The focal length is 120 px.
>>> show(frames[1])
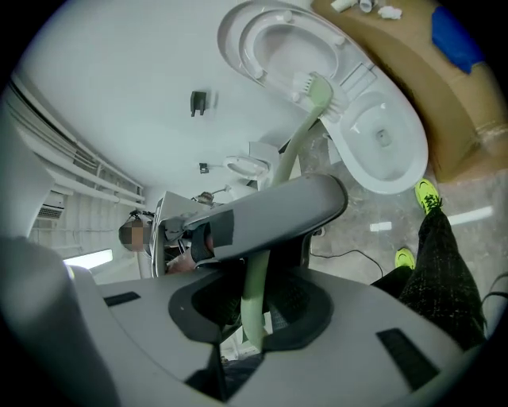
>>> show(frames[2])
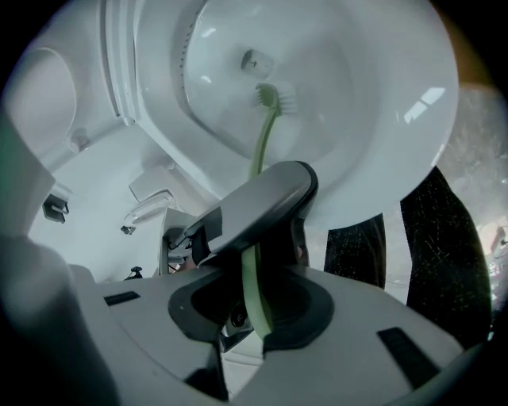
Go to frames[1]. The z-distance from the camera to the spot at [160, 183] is 1.771 m.
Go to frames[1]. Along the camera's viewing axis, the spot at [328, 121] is 0.518 m out.
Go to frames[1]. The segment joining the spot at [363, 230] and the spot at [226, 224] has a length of 1.180 m.
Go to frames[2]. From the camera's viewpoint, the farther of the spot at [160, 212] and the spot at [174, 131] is the spot at [160, 212].
